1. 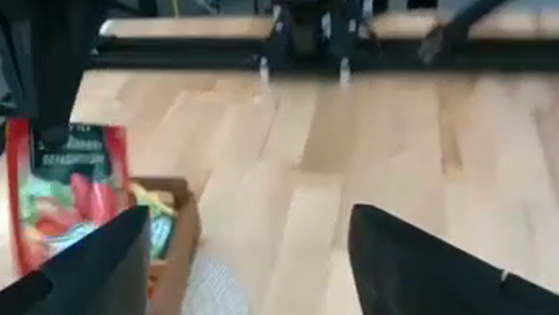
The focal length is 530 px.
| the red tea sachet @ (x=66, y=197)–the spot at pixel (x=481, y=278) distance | 182 mm |
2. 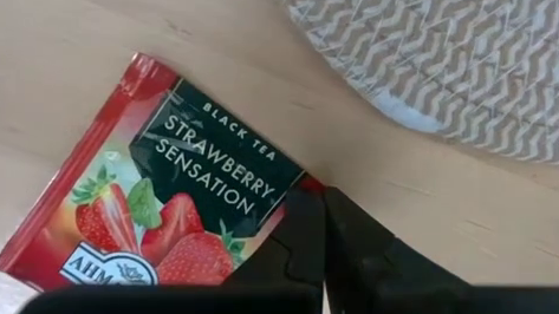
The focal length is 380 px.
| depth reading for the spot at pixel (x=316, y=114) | 101 mm |
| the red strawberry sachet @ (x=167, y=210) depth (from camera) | 107 mm |
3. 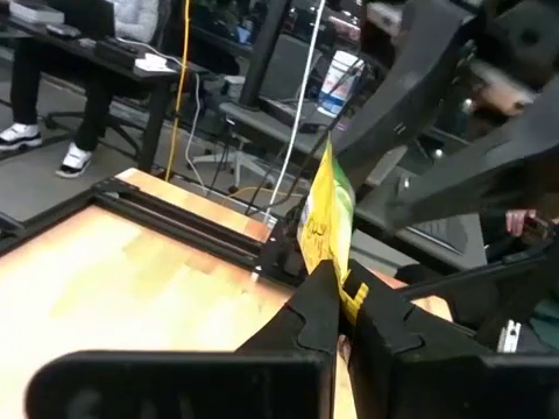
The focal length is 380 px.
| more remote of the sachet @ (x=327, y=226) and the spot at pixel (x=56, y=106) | the spot at pixel (x=56, y=106) |
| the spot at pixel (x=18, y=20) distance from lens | 1905 mm |
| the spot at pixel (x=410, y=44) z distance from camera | 151 mm |
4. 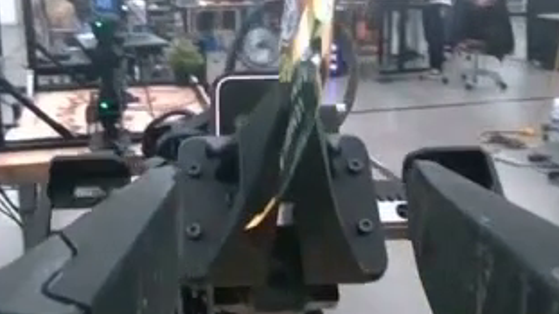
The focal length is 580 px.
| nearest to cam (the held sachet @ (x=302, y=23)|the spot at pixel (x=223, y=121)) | the held sachet @ (x=302, y=23) |
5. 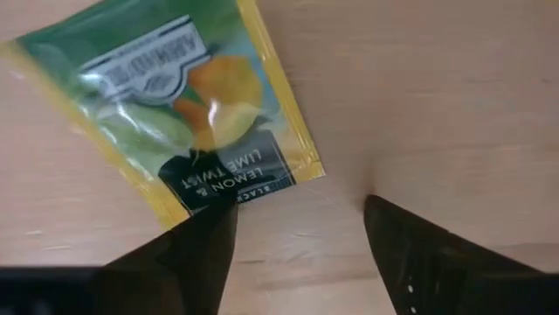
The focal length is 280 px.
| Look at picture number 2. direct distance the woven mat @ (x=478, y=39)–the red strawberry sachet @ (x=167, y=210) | 90 mm |
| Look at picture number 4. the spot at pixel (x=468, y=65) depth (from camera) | 5632 mm |
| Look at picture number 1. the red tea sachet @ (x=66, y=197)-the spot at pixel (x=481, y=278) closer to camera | the spot at pixel (x=481, y=278) |
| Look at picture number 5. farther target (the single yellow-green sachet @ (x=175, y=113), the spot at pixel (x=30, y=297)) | the single yellow-green sachet @ (x=175, y=113) |
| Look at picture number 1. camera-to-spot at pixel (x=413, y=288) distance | 84 mm |
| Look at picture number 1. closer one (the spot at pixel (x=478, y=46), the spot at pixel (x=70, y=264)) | the spot at pixel (x=70, y=264) |
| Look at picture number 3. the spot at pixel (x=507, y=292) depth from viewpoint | 600 mm |
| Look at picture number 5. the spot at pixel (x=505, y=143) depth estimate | 103 mm |
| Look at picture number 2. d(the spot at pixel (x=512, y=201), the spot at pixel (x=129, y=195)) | 106 mm |
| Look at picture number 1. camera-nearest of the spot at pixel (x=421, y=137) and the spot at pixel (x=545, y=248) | the spot at pixel (x=545, y=248) |
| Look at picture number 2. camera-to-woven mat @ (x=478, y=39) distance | 87 mm |
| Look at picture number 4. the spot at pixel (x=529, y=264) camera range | 74 mm |
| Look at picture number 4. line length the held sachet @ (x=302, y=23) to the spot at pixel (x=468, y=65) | 5827 mm |
